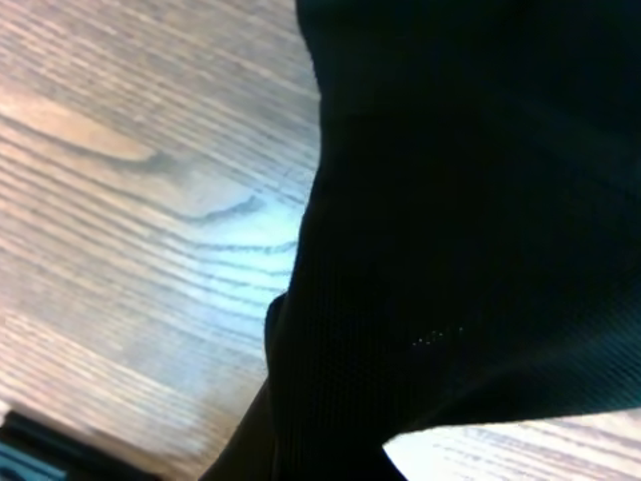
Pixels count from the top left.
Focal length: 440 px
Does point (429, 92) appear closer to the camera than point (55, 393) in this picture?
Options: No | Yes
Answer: Yes
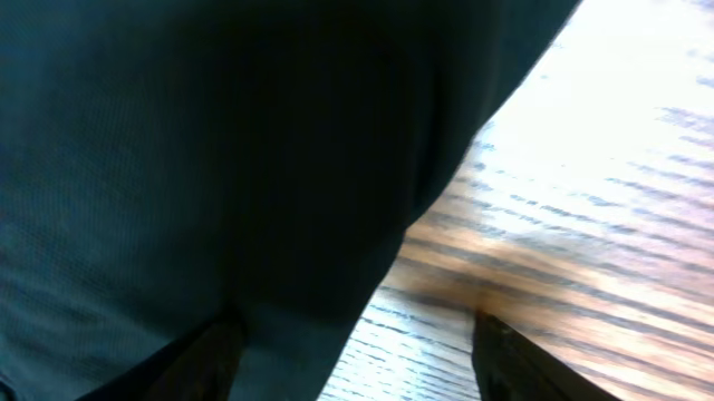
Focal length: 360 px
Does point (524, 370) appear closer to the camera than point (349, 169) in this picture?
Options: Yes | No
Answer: Yes
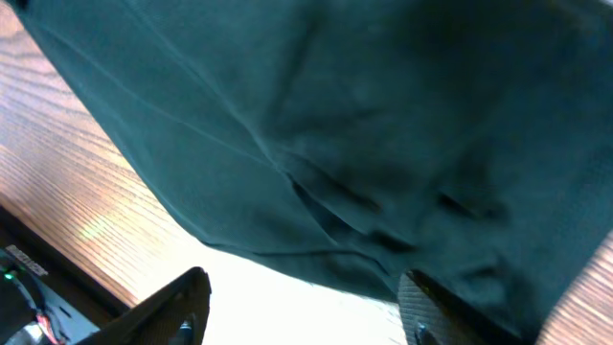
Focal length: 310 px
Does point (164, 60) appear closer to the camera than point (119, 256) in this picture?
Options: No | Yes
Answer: Yes
